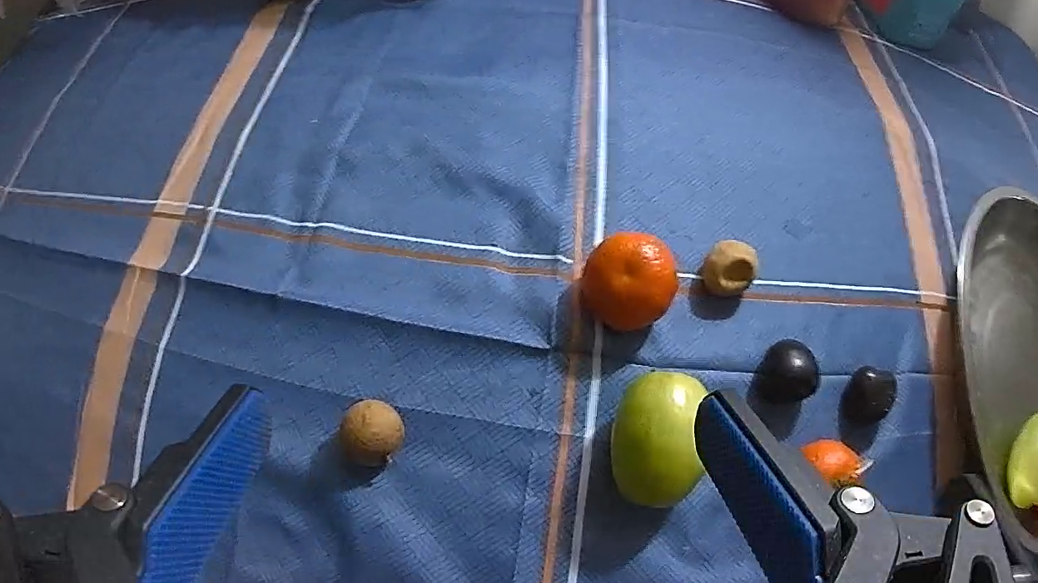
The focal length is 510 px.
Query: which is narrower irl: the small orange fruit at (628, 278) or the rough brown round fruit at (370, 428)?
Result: the rough brown round fruit
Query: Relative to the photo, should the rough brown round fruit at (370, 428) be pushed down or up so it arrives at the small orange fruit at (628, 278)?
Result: up
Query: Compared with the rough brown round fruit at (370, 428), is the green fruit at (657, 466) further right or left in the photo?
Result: right
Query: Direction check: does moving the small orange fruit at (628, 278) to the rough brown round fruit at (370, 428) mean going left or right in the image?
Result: left
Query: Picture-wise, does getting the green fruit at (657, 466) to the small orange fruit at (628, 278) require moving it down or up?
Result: up
